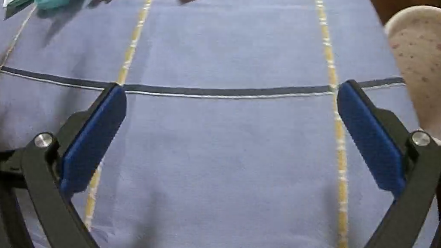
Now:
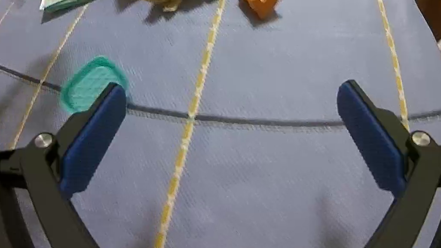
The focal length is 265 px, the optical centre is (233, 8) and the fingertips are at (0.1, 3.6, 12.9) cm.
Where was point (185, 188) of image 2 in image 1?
[112, 154]
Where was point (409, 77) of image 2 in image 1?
[342, 47]
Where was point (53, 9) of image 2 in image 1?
[14, 5]
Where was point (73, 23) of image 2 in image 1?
[29, 13]
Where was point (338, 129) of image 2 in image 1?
[259, 97]
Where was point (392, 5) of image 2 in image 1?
out of view
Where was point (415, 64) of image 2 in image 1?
[349, 35]
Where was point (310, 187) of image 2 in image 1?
[229, 153]
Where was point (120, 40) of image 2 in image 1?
[65, 24]
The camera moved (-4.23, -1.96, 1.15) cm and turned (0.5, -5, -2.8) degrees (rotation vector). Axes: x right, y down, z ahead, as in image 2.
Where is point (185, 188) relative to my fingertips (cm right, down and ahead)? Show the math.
Same point in image 1: (112, 154)
Lens distortion: too large to triangulate
Estimated depth ≈ 13.7 cm
Right of the camera ≈ -3.0 cm
Down from the camera ≈ 11.4 cm
From the fingertips = (right, down, depth) − fingertips = (-3.0, 11.4, 13.7) − (0.1, 3.6, 12.9) = (-3.1, 7.8, 0.8) cm
Between the fingers? no
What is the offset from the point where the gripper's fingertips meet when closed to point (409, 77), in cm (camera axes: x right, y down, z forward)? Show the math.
Same point in image 1: (342, 47)
Lens distortion: too large to triangulate
Estimated depth ≈ 17.5 cm
Right of the camera ≈ 14.3 cm
Down from the camera ≈ 5.6 cm
From the fingertips = (right, down, depth) − fingertips = (14.3, 5.6, 17.5) − (0.1, 3.6, 12.9) = (14.2, 2.0, 4.6) cm
Between the fingers? no
